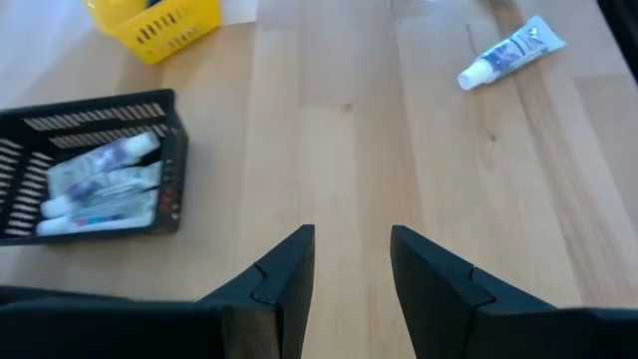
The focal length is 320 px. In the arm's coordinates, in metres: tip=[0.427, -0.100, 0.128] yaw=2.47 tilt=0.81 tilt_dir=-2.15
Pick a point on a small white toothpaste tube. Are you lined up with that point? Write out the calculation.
Small white toothpaste tube: at (532, 43)
Spot straight below the gripper: (355, 291)
Gap right in the picture ~ 0.160 m
Gap up in the picture ~ 0.195 m
Picture right, in the arm's axes = (cos(yaw), sin(yaw)) = (cos(2.47), sin(2.47)) = (-0.783, 0.622)
Picture up, in the arm's axes = (-sin(yaw), cos(yaw)) = (-0.622, -0.783)
Move = gap right * picture right + gap up * picture up = 0.160 * (-0.783, 0.622) + 0.195 * (-0.622, -0.783) = (-0.247, -0.053) m
Target = tip + move = (0.427, -0.100) + (-0.247, -0.053) = (0.180, -0.153) m
Distance to move = sqrt((-0.247)**2 + (-0.053)**2) = 0.253 m
Lined up (within 0.02 m)? 0.253 >= 0.02, so no
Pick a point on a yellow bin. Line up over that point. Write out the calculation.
Yellow bin: at (156, 30)
Spot straight below the gripper: (355, 291)
Gap right in the picture ~ -0.174 m
Gap up in the picture ~ 0.230 m
Picture right, in the arm's axes = (cos(yaw), sin(yaw)) = (cos(2.47), sin(2.47)) = (-0.783, 0.622)
Picture up, in the arm's axes = (-sin(yaw), cos(yaw)) = (-0.622, -0.783)
Move = gap right * picture right + gap up * picture up = -0.174 * (-0.783, 0.622) + 0.230 * (-0.622, -0.783) = (-0.007, -0.288) m
Target = tip + move = (0.427, -0.100) + (-0.007, -0.288) = (0.420, -0.388) m
Distance to move = sqrt((-0.007)**2 + (-0.288)**2) = 0.288 m
Lined up to begin with (within 0.02 m)? 0.288 >= 0.02, so no
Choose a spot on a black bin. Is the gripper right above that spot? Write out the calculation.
Black bin: at (50, 133)
Spot straight below the gripper: (355, 291)
Gap right in the picture ~ -0.254 m
Gap up in the picture ~ 0.130 m
Picture right, in the arm's axes = (cos(yaw), sin(yaw)) = (cos(2.47), sin(2.47)) = (-0.783, 0.622)
Picture up, in the arm's axes = (-sin(yaw), cos(yaw)) = (-0.622, -0.783)
Move = gap right * picture right + gap up * picture up = -0.254 * (-0.783, 0.622) + 0.130 * (-0.622, -0.783) = (0.118, -0.260) m
Target = tip + move = (0.427, -0.100) + (0.118, -0.260) = (0.545, -0.360) m
Distance to move = sqrt(0.118**2 + (-0.260)**2) = 0.286 m
Lined up (within 0.02 m)? 0.286 >= 0.02, so no
